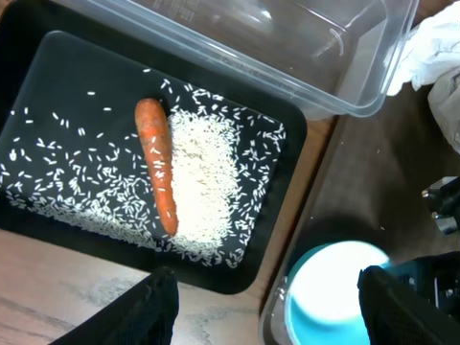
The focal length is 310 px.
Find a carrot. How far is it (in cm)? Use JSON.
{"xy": [151, 121], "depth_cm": 27.9}
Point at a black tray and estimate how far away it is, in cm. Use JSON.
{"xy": [32, 18], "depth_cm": 26.3}
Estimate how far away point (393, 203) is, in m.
0.357
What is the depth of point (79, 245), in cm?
26.2
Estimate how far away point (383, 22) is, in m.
0.288
